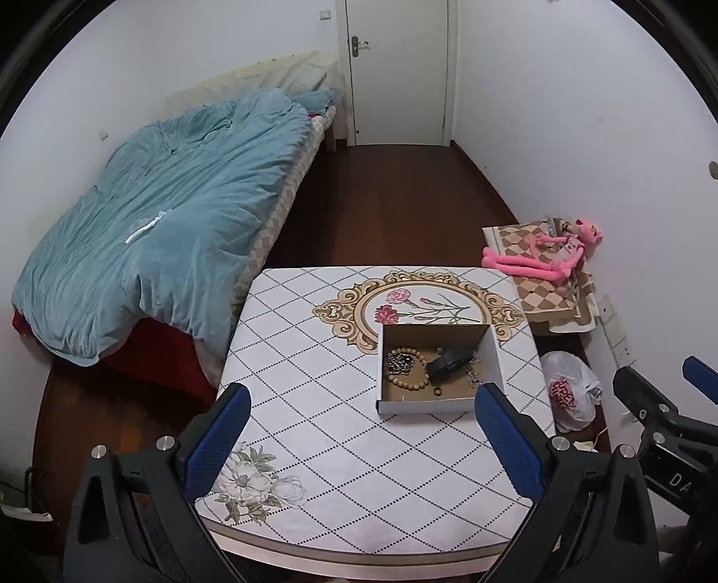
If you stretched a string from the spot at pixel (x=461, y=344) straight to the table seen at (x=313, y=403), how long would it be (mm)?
around 258 mm
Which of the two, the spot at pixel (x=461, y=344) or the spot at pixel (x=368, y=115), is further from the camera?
the spot at pixel (x=368, y=115)
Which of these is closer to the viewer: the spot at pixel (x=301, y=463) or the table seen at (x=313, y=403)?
the spot at pixel (x=301, y=463)
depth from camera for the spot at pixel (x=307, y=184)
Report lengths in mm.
around 1739 mm
